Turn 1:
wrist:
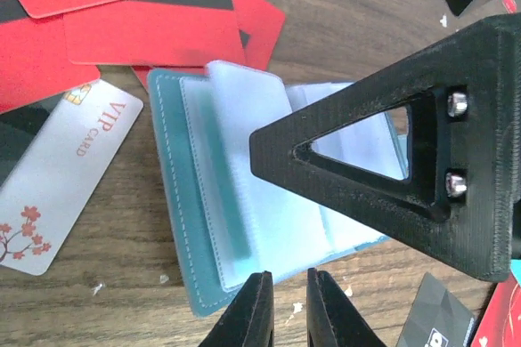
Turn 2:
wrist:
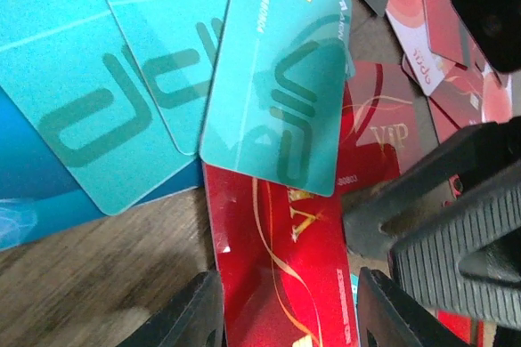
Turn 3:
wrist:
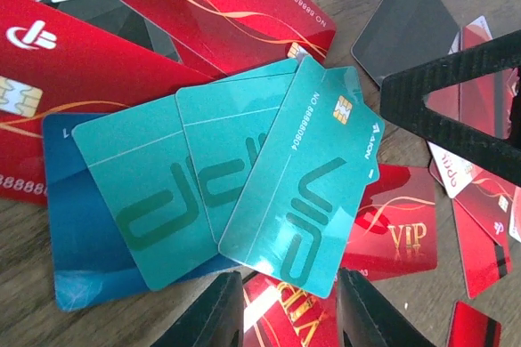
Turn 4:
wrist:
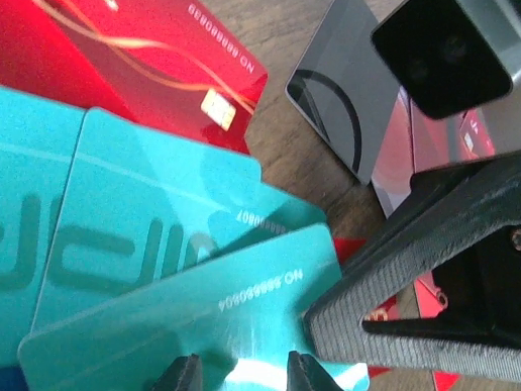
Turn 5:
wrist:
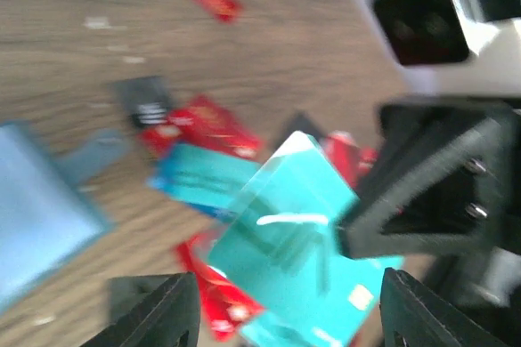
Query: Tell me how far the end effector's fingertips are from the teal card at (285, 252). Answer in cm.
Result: It measures 2.7cm.
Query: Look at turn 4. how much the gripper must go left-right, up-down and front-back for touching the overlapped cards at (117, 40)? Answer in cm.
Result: 3.3cm to the left, 7.4cm up and 4.1cm forward, relative to the hand.
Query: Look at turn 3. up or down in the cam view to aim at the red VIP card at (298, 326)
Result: Shift down, then it points at the red VIP card at (298, 326).
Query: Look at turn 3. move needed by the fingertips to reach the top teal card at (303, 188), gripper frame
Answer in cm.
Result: It's 0.5cm to the right, 0.6cm up and 4.8cm forward.
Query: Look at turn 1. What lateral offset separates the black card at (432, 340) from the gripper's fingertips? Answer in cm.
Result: 8.8cm to the right, roughly.
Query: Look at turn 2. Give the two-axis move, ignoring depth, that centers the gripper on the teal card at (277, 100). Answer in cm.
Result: Shift it 0.4cm to the left and 4.2cm up.
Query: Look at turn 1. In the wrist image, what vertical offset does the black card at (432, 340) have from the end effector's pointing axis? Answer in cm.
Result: Should be 11.6cm down.
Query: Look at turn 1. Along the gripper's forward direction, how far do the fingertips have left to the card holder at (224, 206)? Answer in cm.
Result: 5.9cm ahead.
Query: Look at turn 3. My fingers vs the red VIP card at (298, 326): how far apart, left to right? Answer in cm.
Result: Probably 0.3cm to the right.
